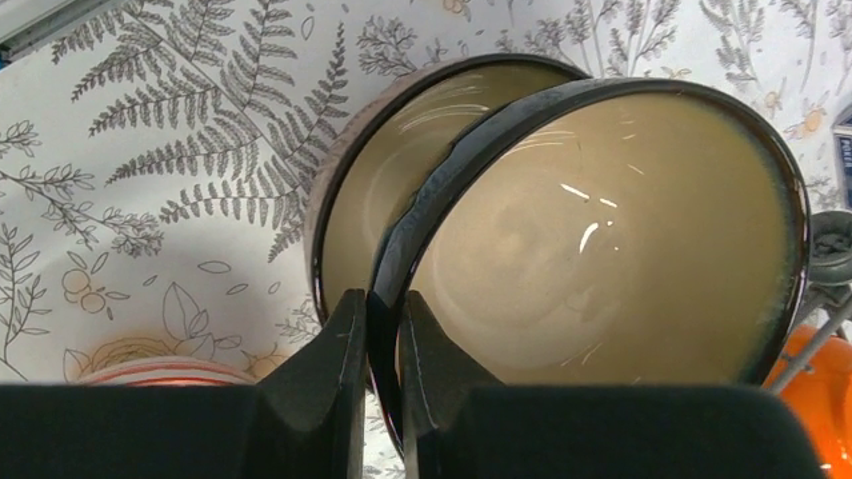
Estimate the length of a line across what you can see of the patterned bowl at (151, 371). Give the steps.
Actual size ~ 5.4 cm
Opposite edges: (98, 371), (240, 371)
Size in pixels = 240 - 98 = 142 px
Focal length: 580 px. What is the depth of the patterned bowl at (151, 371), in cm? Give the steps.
Distance = focal length * actual size / size in pixels = 580 * 5.4 / 142 = 22.1 cm
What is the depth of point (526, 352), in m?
0.184
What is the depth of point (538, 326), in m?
0.184
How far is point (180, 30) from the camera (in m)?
0.197
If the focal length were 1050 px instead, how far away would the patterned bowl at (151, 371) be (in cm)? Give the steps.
Distance = focal length * actual size / size in pixels = 1050 * 5.4 / 142 = 39.9 cm
